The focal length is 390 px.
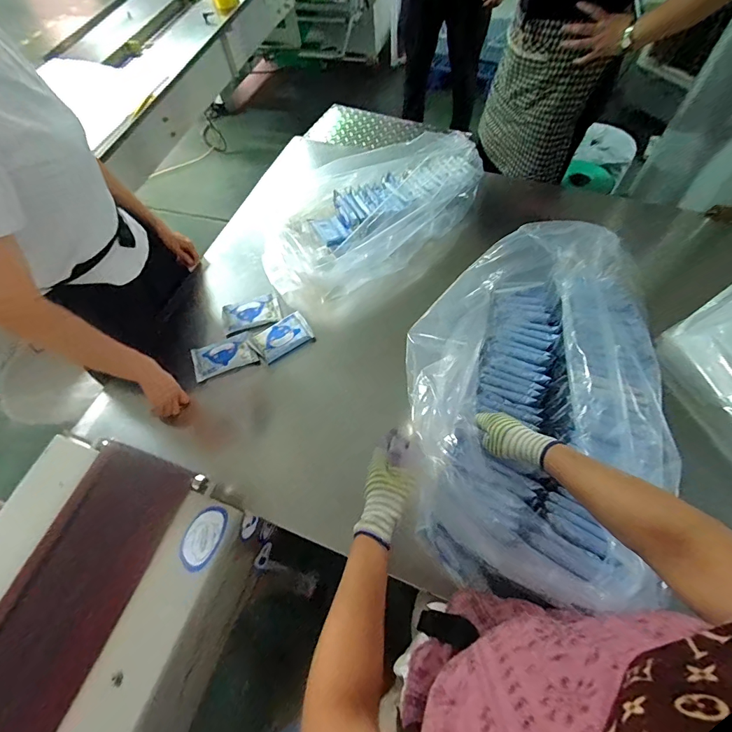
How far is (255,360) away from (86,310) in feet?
1.117

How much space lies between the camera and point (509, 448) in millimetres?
582

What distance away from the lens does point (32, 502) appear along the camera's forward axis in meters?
0.722

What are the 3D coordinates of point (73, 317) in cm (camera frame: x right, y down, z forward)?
(-47.5, -7.9, 63.8)

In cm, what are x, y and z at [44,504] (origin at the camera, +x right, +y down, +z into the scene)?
(-59.0, 25.4, 72.0)

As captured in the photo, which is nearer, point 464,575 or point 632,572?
point 632,572

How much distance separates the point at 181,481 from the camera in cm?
72.1

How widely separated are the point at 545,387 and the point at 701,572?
0.415 metres

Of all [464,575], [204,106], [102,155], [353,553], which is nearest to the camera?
[353,553]

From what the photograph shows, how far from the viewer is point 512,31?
39.58 inches

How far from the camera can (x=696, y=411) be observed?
77.9 centimetres

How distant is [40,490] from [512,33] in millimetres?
1491

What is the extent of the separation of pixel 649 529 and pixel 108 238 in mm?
947

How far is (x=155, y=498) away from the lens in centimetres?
71.3

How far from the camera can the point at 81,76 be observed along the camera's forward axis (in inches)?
53.96

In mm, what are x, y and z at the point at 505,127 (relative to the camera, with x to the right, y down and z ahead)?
(428, -732, 1202)

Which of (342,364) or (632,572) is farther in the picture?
(342,364)

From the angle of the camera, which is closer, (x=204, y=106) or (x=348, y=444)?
(x=348, y=444)

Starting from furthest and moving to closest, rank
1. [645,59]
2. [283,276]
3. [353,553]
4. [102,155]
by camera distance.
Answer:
[645,59]
[102,155]
[283,276]
[353,553]

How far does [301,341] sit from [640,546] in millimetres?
706

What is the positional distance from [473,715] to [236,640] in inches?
47.47

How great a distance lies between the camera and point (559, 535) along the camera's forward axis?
1.833 feet

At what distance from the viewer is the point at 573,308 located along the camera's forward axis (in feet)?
2.332
